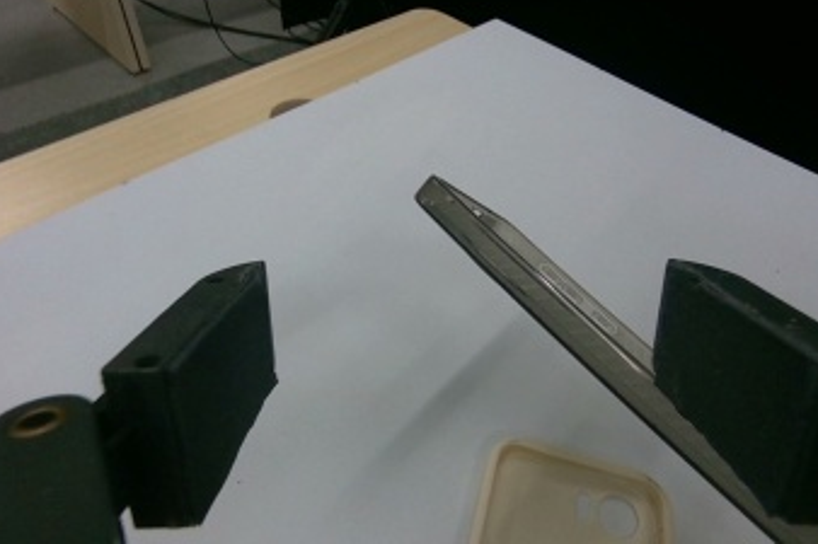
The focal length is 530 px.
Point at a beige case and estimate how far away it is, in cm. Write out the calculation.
Location: (560, 499)
Opposite edges: (482, 492), (661, 492)
Apparent size = 661 - 482 = 179 px
Physical size ≈ 8.2 cm
Distance = focal length * physical size / apparent size = 530 * 8.2 / 179 = 24.3 cm
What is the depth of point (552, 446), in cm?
24.6
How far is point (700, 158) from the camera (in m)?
0.41
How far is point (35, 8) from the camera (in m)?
1.70
